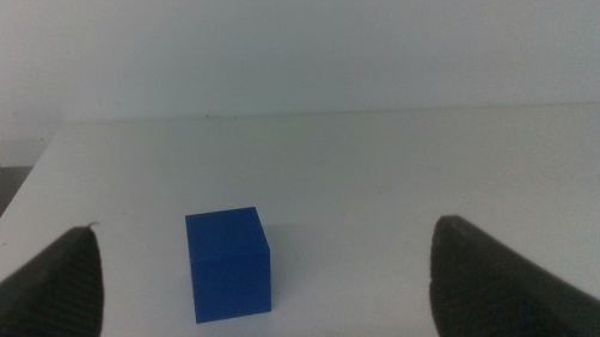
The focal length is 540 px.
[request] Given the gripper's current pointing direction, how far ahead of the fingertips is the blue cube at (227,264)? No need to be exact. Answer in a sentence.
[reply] The approach-axis offset between the TCP and the blue cube at (227,264) is 17 centimetres.
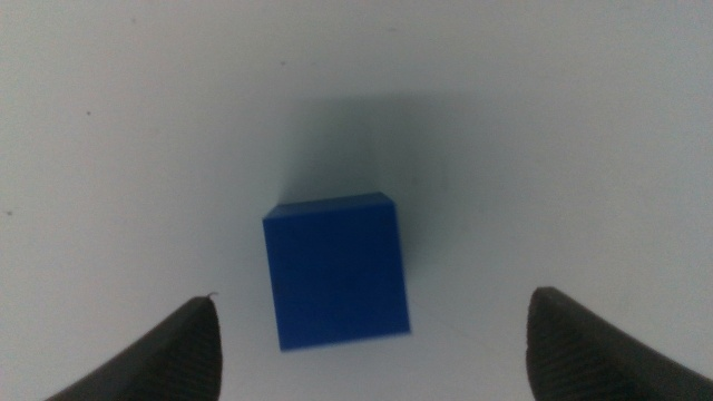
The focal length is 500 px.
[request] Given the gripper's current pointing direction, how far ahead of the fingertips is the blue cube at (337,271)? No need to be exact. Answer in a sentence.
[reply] The approach-axis offset between the TCP and the blue cube at (337,271) is 6 centimetres.
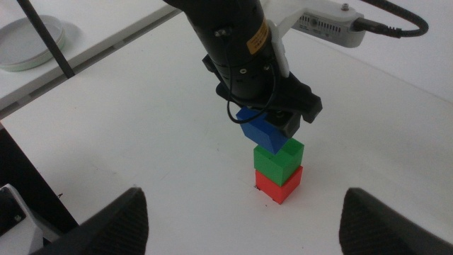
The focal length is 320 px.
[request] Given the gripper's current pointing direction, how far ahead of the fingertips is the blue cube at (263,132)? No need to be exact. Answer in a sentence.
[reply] The approach-axis offset between the TCP and the blue cube at (263,132) is 24 centimetres.
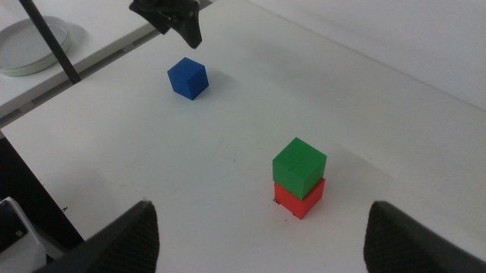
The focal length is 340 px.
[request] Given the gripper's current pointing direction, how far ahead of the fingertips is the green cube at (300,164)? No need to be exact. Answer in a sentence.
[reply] The approach-axis offset between the TCP and the green cube at (300,164) is 28 centimetres.
